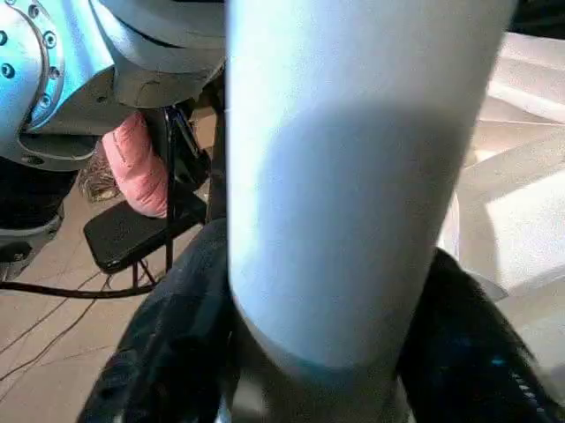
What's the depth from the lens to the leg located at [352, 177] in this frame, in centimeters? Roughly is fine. about 5cm
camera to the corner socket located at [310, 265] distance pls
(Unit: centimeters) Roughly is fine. no corner socket in this image
